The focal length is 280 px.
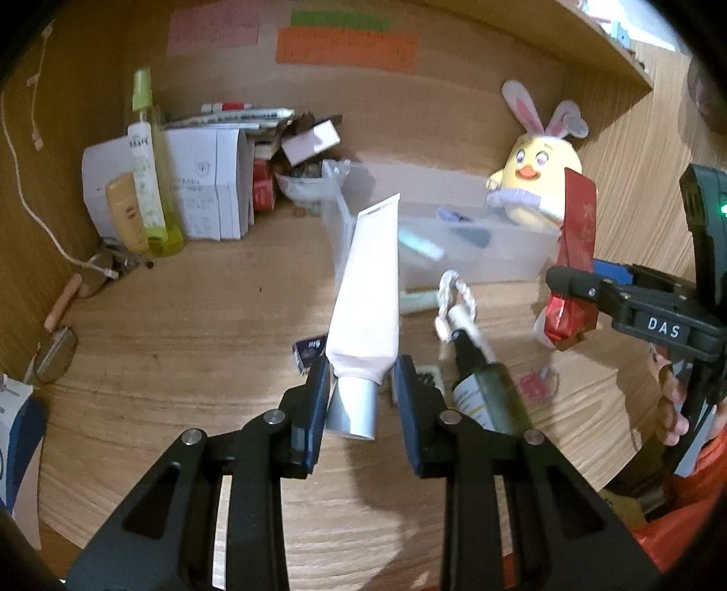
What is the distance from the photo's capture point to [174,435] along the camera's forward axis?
0.13 metres

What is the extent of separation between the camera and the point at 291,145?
0.32 meters

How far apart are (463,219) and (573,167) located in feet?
0.77

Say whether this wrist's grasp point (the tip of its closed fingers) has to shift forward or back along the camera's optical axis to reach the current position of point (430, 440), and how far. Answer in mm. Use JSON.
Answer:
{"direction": "back", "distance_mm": 62}

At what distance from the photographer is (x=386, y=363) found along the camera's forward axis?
4.48 inches

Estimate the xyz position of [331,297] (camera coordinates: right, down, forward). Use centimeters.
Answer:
(-2.8, 0.3, 24.9)

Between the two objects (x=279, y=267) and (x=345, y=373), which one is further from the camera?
(x=279, y=267)

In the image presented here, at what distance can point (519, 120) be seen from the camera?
386mm

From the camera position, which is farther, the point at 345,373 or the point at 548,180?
the point at 548,180

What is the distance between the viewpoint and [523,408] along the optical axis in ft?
0.45

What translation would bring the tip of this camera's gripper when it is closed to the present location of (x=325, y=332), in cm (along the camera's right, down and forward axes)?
(-3.0, -0.4, 8.7)

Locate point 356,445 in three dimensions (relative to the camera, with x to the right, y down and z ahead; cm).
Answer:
(-0.4, 9.2, 15.2)

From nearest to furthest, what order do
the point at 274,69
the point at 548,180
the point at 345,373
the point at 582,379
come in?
the point at 345,373 < the point at 582,379 < the point at 274,69 < the point at 548,180

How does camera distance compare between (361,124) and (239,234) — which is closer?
(239,234)

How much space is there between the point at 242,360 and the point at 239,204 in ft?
0.58

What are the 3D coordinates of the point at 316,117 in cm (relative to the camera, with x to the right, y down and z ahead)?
(-7.1, -26.8, 36.1)

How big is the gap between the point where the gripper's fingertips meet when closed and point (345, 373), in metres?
0.02

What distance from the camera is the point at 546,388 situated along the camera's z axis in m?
0.19

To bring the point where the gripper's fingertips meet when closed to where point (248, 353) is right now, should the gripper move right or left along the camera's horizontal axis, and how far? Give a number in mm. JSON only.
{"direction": "left", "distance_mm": 85}

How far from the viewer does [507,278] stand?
29.5cm

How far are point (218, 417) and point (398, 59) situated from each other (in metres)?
0.49

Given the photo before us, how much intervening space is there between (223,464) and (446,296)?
198mm

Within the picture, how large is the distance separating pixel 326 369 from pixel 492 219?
1.350 ft

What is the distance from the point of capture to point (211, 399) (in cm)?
16.0

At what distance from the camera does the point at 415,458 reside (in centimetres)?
6.6

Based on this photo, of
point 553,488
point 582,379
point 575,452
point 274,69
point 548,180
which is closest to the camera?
point 553,488
